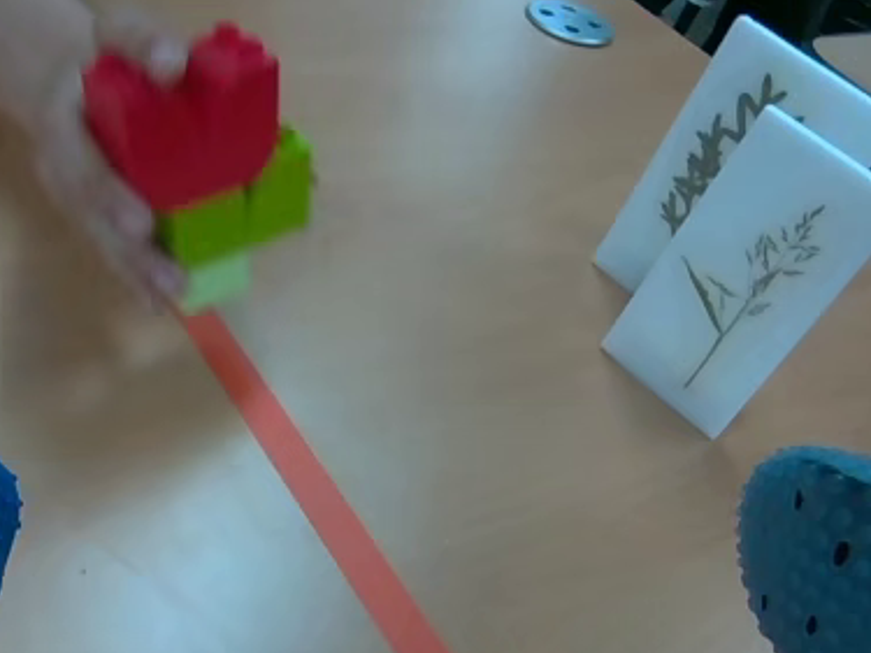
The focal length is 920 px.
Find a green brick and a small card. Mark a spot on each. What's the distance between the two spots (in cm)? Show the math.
Green brick: pixel (214, 282), depth: about 38.2 cm
Small card: pixel (793, 217), depth: about 39.1 cm
Offset across the image: about 25.0 cm
Depth offset = 39.1 - 38.2 = 0.9 cm
Distance = sqrt(offset across the image^2 + depth offset^2) = sqrt(25.0^2 + 0.9^2) = 25.0 cm
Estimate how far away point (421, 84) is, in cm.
63.7
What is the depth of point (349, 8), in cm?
69.3
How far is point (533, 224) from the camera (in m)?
0.55
